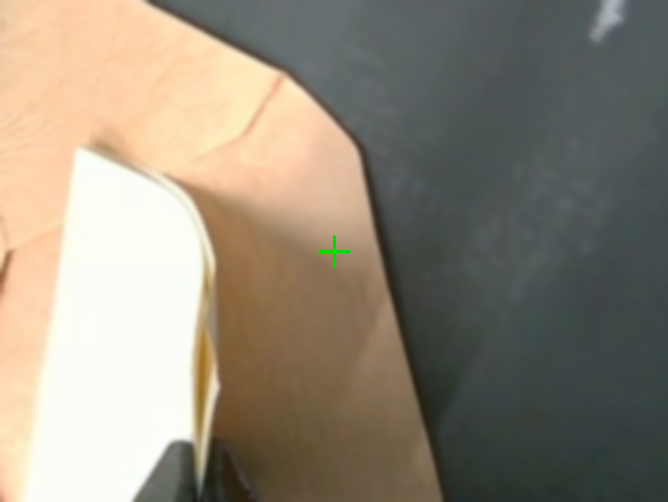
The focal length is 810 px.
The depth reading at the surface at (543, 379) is 11.7 cm.
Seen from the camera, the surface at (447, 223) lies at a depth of 12.2 cm.
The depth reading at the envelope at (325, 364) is 13.4 cm.
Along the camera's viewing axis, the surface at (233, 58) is 13.7 cm out.
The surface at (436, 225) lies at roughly 12.3 cm from the camera.
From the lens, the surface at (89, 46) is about 15.2 cm away.
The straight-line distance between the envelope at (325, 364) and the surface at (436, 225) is 3.0 cm.
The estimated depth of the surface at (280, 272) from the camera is 13.7 cm.
